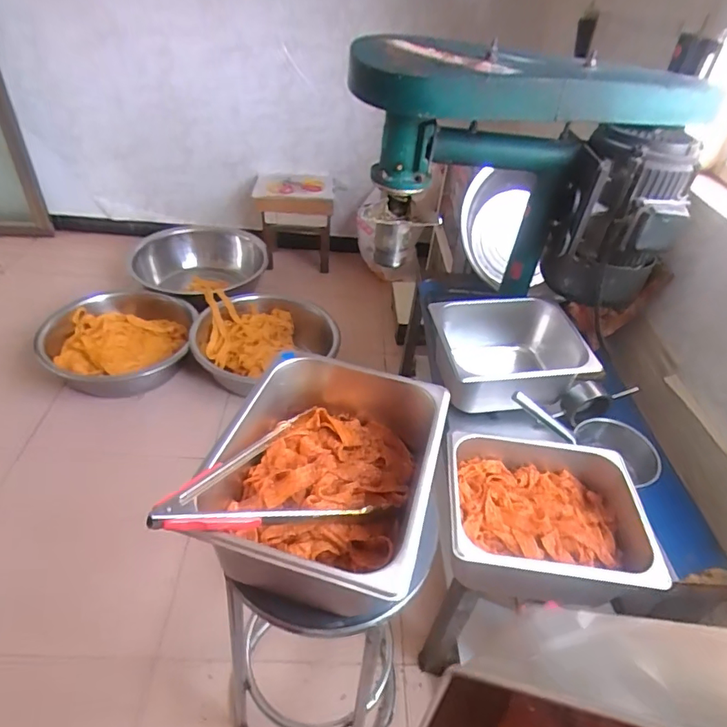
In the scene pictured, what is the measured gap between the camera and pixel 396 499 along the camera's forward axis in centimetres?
67.0

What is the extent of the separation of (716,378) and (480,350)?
0.508 metres

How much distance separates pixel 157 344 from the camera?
76.05 inches

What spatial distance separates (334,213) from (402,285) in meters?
0.486

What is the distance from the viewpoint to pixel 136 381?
1.638m

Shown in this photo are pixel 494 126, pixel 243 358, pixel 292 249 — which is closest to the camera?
pixel 494 126

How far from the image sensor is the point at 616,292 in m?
1.199

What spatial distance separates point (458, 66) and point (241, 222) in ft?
5.481

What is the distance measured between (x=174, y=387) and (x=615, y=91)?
62.63 inches

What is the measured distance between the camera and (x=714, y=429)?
3.557 feet

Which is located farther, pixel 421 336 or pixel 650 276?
pixel 421 336

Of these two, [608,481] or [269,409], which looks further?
[608,481]

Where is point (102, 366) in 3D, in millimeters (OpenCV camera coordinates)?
(-898, 10, 1722)

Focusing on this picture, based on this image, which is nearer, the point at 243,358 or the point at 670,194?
the point at 670,194

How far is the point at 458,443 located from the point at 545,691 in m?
0.682

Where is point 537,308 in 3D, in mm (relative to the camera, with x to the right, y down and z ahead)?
(419, -133, 1202)

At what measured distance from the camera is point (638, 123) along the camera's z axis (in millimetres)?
1001

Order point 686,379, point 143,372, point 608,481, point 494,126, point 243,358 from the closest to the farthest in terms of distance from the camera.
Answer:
1. point 608,481
2. point 494,126
3. point 686,379
4. point 143,372
5. point 243,358

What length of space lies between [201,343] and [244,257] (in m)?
0.637

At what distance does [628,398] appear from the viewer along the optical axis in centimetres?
114.1

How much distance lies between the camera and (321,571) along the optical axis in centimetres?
50.4

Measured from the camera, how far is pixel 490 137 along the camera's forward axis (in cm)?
107.4

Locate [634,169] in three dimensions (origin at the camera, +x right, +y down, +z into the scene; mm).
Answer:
(553, -396, 1020)
